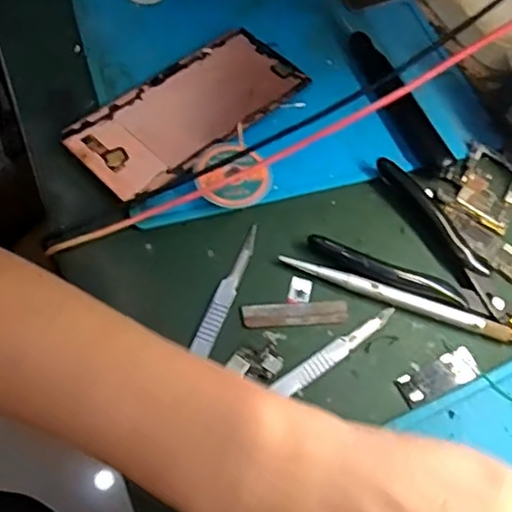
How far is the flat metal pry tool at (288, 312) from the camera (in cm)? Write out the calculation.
Opposite edges: (241, 317), (348, 311)
True size across the line of sight ≈ 5.7 cm
Size in pixels = √((348 − 241)² + (317 − 311)²) = 107 px
Focal length ≈ 620 px
Depth = focal length × true size ÷ size in pixels = 620 × 5.7 ÷ 107 = 33.0 cm
